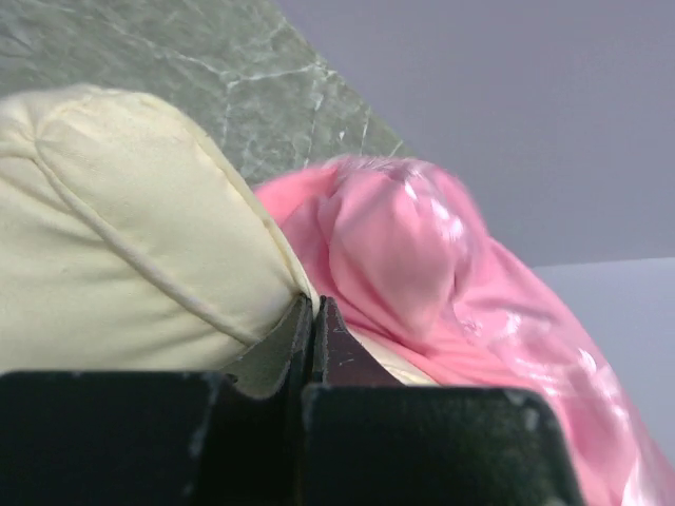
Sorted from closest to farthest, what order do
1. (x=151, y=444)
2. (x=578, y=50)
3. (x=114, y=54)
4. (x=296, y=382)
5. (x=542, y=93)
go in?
(x=151, y=444) < (x=296, y=382) < (x=114, y=54) < (x=578, y=50) < (x=542, y=93)

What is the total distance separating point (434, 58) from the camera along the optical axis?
57.6 centimetres

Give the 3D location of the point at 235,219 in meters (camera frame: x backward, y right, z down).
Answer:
(-0.165, -0.040, -0.014)

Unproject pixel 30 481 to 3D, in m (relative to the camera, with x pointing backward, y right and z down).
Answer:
(-0.029, -0.022, 0.016)

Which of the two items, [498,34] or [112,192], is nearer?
[112,192]

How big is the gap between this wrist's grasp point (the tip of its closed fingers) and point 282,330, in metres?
0.044

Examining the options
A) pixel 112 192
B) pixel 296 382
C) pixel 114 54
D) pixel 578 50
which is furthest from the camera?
pixel 578 50

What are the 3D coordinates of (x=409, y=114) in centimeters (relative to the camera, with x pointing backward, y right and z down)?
(-68.7, 12.3, -23.6)

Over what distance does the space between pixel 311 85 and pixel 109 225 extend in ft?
1.662

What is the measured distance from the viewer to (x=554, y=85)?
55.5cm

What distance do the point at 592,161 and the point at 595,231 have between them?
0.701 feet

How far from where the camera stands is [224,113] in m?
0.506

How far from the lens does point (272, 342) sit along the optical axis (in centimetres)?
9.8

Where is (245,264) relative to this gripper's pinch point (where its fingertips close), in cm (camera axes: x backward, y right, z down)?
(-1.5, -3.0, -1.4)

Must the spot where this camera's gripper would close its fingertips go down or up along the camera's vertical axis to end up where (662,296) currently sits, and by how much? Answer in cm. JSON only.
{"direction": "down", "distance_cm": 6.2}

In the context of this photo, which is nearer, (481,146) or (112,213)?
(112,213)

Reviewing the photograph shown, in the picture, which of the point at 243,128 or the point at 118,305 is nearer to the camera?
the point at 118,305

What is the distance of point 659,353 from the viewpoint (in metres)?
0.756

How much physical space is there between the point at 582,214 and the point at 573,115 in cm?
26.2

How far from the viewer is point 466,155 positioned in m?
0.732

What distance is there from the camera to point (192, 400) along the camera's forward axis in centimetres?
3.3

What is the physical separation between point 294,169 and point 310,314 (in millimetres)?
473

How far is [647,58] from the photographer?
1.595 ft

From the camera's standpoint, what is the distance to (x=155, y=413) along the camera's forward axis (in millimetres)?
32

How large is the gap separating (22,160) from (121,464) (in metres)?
0.173

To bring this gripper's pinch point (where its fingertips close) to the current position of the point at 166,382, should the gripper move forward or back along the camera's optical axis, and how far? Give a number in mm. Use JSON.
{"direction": "back", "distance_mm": 116}

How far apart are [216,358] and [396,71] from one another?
56.5 cm
